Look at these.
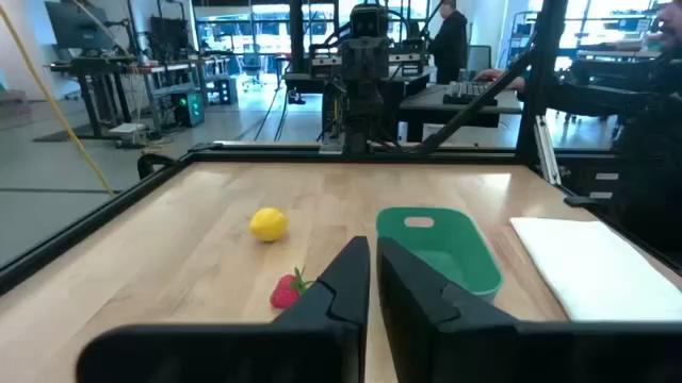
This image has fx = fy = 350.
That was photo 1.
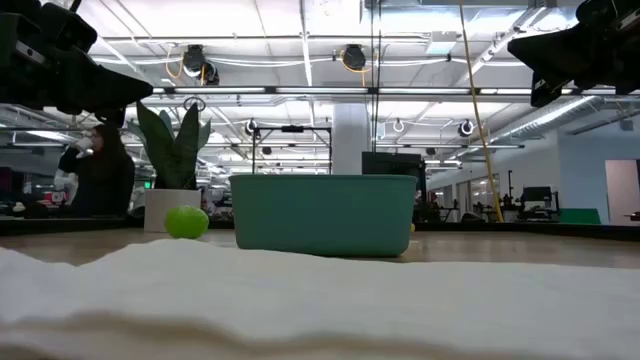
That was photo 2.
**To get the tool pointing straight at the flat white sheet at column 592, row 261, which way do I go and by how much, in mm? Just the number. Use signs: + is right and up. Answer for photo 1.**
(269, -145)

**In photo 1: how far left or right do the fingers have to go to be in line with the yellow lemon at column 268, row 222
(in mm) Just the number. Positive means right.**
-103

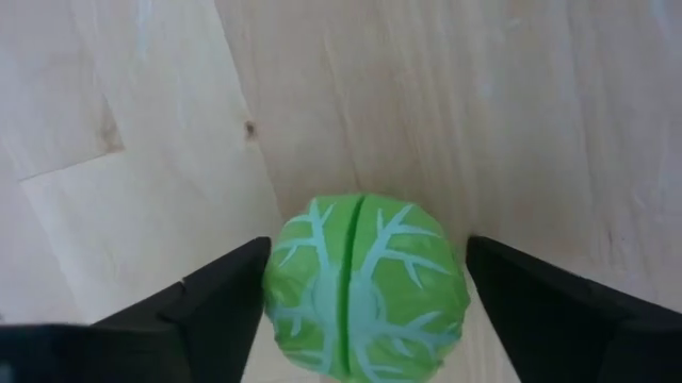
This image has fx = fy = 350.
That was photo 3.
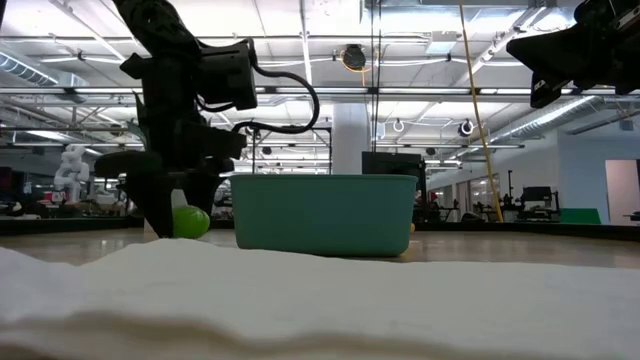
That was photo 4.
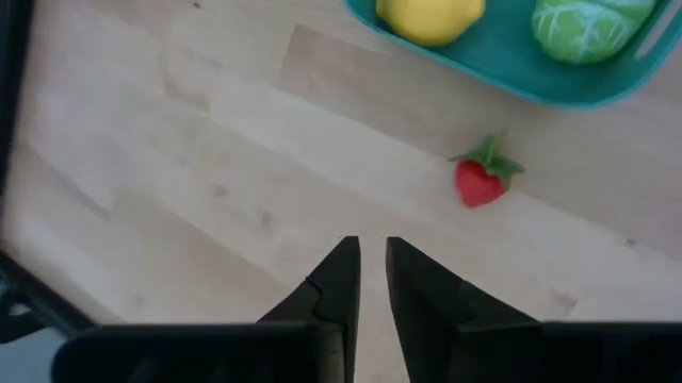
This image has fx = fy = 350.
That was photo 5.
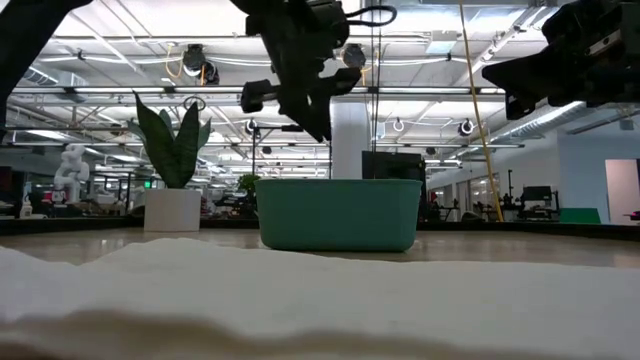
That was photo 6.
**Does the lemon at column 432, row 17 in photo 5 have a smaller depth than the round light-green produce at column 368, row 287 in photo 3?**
No

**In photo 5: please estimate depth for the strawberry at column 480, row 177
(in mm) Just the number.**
191

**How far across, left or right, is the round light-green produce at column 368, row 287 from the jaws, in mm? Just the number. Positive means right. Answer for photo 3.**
-5

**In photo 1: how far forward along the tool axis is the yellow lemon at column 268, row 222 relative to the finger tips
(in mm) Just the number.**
290

